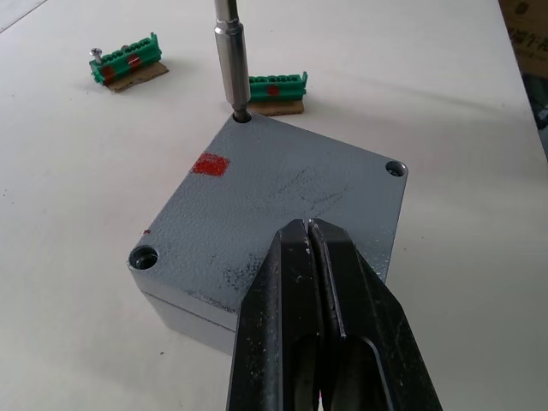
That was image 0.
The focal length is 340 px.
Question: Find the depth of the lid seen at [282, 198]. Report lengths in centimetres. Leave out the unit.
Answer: 11.4

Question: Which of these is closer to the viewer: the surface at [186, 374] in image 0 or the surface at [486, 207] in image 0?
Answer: surface at [186, 374] in image 0

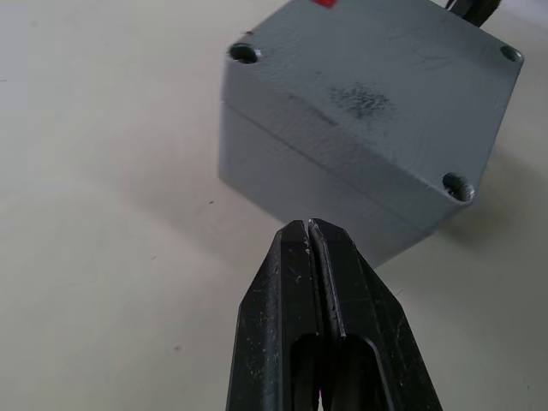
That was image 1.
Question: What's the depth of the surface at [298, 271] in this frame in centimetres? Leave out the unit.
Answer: 6.9

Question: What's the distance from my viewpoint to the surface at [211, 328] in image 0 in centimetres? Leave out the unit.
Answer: 11.1

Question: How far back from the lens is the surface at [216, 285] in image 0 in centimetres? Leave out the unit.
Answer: 9.4

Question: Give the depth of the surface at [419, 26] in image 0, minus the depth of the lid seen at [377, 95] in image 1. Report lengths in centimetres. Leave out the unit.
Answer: 21.4

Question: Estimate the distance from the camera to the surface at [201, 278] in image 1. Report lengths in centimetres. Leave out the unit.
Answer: 11.8

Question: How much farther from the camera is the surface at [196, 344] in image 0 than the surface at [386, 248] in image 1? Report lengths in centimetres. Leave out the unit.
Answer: 2.8

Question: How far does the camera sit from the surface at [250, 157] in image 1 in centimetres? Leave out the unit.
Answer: 11.4

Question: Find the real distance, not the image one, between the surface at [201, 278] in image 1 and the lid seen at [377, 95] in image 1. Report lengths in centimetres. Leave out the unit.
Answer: 8.1

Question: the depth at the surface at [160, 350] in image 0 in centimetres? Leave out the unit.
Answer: 13.6

